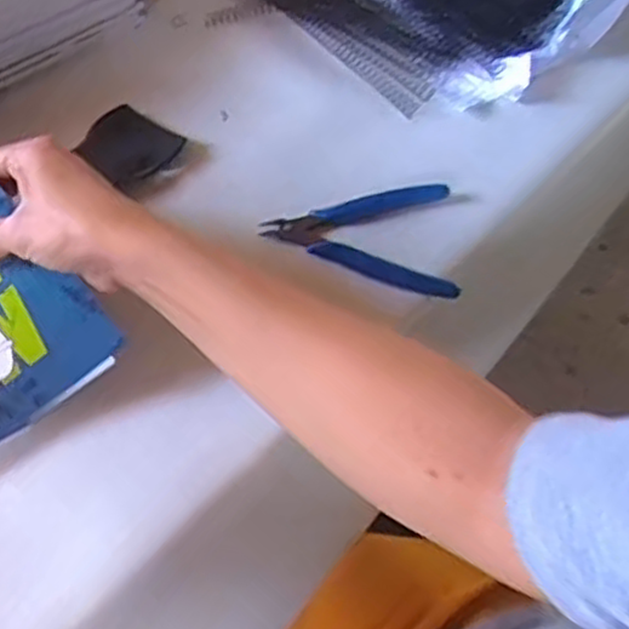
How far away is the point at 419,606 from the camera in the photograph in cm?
51.6

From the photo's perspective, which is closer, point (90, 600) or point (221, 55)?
point (90, 600)

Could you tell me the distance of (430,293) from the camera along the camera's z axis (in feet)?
1.622

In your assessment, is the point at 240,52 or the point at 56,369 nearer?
the point at 56,369

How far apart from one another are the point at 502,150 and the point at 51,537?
38.6 cm

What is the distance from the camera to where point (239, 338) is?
0.383 m

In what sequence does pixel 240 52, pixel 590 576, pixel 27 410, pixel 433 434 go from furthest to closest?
pixel 240 52, pixel 27 410, pixel 433 434, pixel 590 576

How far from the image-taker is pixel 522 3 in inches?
24.19

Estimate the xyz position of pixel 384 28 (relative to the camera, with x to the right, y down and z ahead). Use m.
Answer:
(0.055, -0.224, 0.619)

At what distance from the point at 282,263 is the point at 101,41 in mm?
252

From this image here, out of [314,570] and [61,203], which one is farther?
[314,570]

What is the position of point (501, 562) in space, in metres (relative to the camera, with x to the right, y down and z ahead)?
(0.077, 0.105, 0.368)

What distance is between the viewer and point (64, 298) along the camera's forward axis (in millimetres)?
418

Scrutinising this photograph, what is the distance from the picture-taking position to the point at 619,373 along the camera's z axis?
1.468 m

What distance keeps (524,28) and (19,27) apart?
0.376 meters

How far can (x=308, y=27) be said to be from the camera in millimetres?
617

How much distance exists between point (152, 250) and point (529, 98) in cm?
33.7

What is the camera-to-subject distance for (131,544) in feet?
1.328

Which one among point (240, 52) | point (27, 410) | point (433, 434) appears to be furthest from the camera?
point (240, 52)

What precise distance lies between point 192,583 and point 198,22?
41.9 cm

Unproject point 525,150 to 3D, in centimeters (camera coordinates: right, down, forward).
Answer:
(14.5, -11.6, 57.7)

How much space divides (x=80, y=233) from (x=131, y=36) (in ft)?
0.960

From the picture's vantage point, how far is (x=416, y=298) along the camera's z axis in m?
0.497
